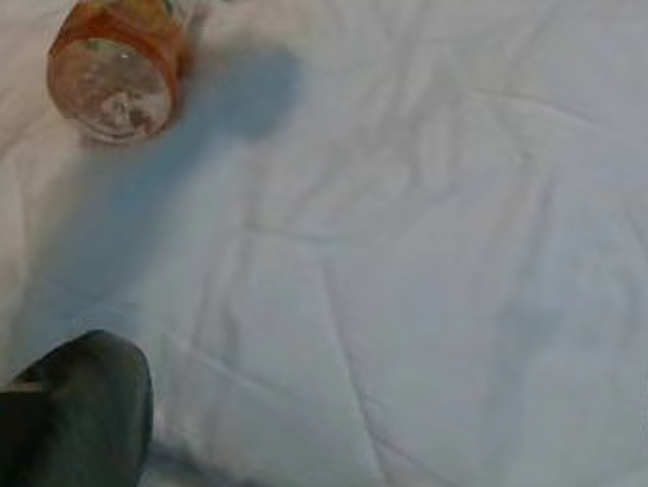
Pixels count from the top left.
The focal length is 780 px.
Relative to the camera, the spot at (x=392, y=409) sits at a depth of 26.7 centimeters.
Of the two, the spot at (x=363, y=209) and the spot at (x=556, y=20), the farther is the spot at (x=556, y=20).
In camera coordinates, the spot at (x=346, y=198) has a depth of 32.2 centimeters.
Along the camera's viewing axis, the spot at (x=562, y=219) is 28.5 centimeters out.
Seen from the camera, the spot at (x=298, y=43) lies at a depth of 40.7 centimeters.
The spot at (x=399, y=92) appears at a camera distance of 35.9 centimeters.
